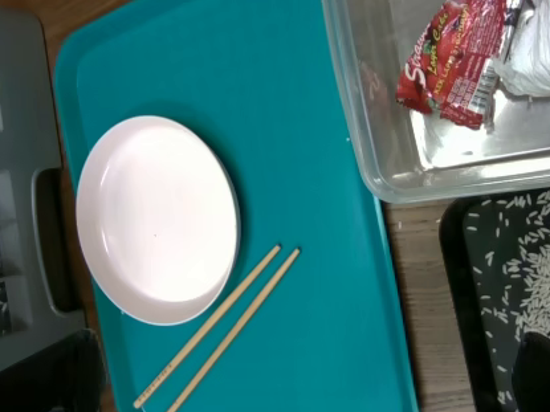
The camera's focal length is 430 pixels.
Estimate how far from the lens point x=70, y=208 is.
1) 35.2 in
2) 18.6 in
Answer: 2
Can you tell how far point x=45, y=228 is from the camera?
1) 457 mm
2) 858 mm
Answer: 1
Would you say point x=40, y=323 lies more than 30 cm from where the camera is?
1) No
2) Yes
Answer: 2
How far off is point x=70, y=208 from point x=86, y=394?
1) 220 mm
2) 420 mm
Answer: 2
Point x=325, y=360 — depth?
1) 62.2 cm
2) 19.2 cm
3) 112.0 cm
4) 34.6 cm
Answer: 4
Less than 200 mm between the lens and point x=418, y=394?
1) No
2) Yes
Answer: 1
